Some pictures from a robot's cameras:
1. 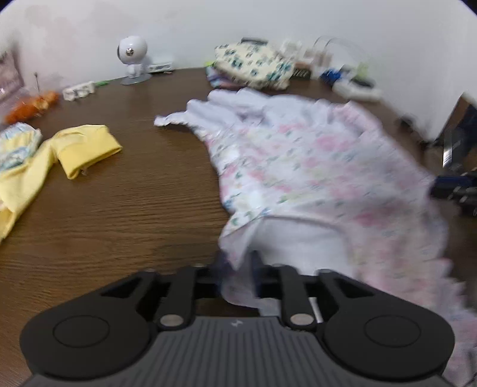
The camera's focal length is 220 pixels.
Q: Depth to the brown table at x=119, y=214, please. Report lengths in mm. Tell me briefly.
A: I'd estimate 212 millimetres.
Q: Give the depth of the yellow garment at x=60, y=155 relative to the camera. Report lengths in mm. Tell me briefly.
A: Approximately 240 millimetres.
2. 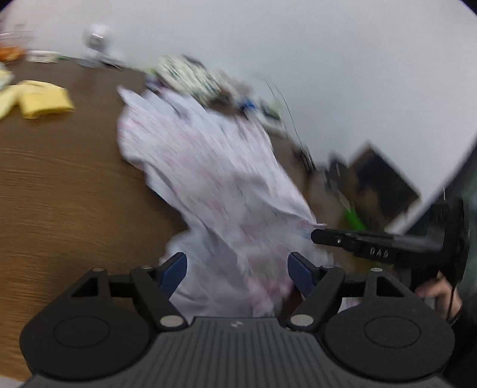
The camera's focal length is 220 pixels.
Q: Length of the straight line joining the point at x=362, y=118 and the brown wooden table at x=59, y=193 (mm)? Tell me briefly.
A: That's roughly 1365 millimetres.
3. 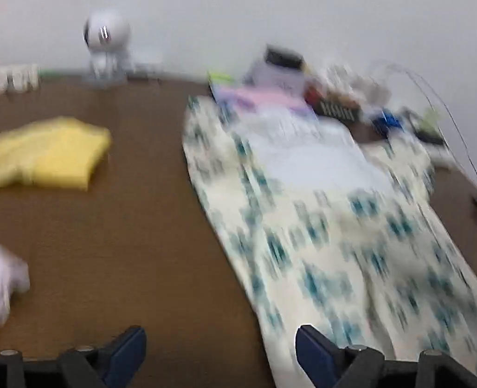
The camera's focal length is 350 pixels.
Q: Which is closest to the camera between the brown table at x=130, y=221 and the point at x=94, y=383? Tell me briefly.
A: The point at x=94, y=383.
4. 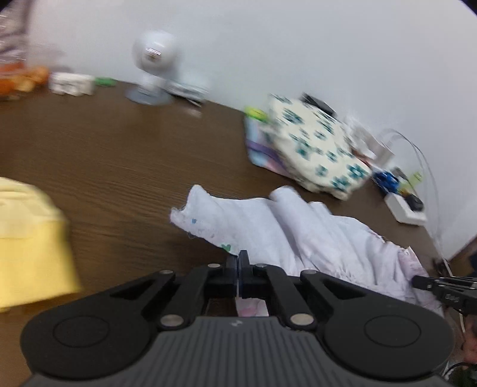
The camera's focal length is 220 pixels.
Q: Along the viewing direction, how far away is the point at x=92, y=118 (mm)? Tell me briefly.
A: Estimated at 258 millimetres.
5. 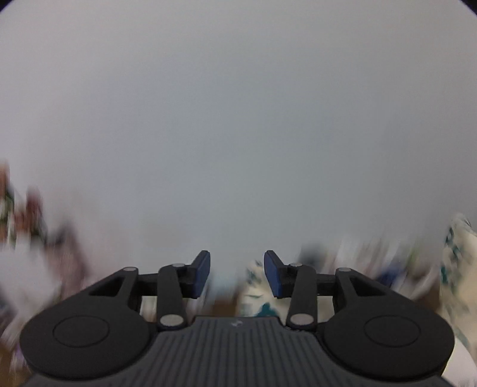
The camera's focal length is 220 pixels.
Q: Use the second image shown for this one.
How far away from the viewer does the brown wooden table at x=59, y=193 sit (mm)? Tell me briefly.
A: 179 millimetres, roughly.
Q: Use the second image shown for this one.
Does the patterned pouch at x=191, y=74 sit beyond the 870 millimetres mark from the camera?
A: no
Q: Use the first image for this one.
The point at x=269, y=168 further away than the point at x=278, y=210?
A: yes
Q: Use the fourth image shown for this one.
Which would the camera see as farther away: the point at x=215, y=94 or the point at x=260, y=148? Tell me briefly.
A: Probably the point at x=215, y=94.
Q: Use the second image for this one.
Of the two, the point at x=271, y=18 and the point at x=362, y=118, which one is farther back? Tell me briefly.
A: The point at x=362, y=118 is the more distant one.
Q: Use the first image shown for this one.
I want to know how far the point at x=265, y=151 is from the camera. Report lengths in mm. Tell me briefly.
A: 273 millimetres, roughly.
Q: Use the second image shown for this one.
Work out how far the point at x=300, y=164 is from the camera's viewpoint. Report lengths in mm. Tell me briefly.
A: It's about 626 millimetres away.
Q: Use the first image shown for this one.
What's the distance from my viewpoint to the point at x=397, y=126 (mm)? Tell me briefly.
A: It's roughly 433 millimetres from the lens.
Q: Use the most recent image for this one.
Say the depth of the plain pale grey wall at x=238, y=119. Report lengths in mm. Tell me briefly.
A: About 498 millimetres from the camera.
